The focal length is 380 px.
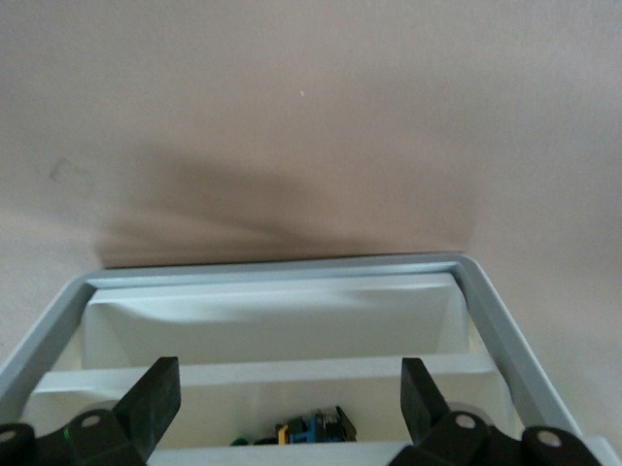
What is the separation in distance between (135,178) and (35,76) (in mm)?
70

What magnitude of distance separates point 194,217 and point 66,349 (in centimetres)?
11.3

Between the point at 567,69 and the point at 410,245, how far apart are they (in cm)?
13.3

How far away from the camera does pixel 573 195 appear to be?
240mm

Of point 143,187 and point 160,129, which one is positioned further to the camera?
point 143,187

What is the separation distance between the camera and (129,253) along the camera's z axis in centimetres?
26.8

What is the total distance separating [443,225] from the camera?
254 millimetres

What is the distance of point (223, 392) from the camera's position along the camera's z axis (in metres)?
0.20

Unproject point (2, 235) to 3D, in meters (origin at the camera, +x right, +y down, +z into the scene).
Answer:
(-0.215, -0.001, 0.258)

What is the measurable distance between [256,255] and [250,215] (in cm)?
3.4

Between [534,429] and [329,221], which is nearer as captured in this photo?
[534,429]

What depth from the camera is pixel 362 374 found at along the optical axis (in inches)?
7.78

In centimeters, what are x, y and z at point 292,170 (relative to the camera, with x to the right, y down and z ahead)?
(-1.3, -4.1, 23.0)

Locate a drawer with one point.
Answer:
(272,325)

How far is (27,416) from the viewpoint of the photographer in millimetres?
195

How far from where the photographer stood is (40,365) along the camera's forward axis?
0.694 ft

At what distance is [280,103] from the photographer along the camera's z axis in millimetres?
207

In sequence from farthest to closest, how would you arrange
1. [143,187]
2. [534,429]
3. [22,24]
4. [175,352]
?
[175,352], [143,187], [22,24], [534,429]
